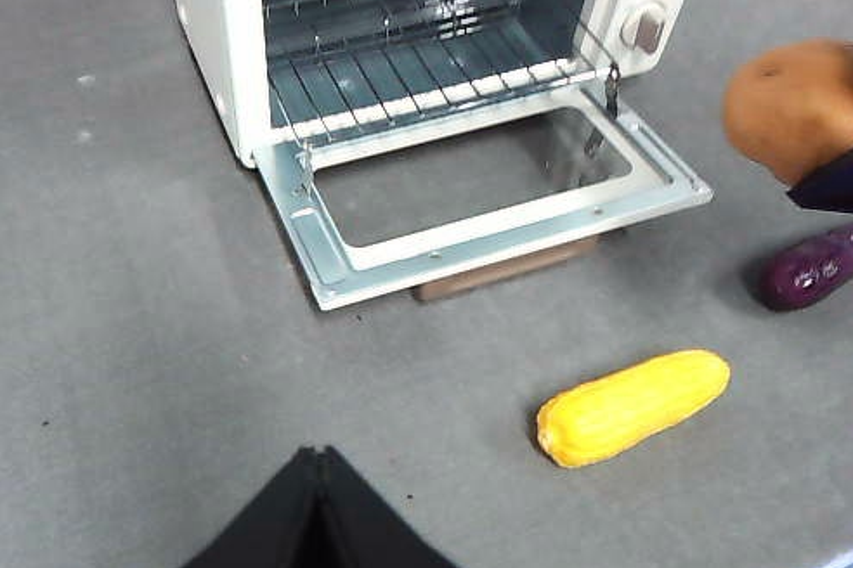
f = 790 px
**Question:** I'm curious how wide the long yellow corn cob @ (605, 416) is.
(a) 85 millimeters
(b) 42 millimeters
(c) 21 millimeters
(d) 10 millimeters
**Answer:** b

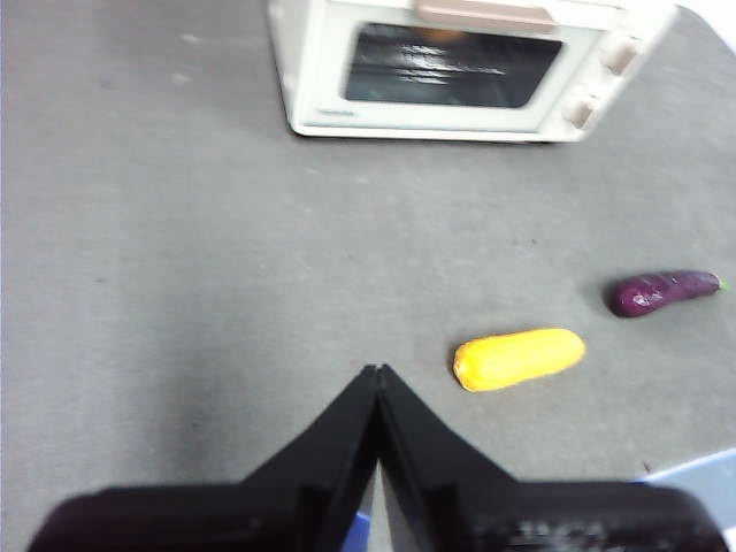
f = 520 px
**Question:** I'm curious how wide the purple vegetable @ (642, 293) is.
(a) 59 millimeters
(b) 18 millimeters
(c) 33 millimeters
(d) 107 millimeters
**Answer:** c

